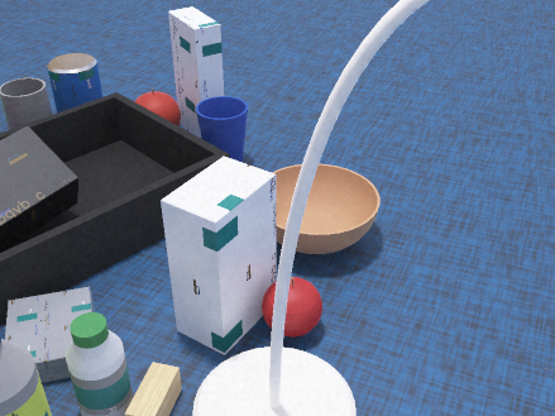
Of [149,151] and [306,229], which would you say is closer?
[306,229]

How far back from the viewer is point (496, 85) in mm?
1190

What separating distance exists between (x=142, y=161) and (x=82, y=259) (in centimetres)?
26.1

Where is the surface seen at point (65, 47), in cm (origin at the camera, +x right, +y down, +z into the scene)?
(-43.4, -32.8, 134.5)

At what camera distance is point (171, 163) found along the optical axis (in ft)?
3.07

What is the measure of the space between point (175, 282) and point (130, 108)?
1.297ft

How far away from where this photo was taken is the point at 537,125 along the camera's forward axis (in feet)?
3.49

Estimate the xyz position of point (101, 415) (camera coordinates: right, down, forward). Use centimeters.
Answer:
(-15.7, 18.5, 58.2)

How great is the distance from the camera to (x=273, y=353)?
0.55 meters

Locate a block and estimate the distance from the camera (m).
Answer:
[153,401], 0.576 m

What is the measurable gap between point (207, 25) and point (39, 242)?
395 mm

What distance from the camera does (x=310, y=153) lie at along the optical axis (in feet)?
1.43

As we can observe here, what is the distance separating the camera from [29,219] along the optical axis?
2.547ft

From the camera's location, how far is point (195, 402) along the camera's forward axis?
594mm

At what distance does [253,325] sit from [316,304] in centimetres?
7.9

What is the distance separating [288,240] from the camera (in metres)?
0.48
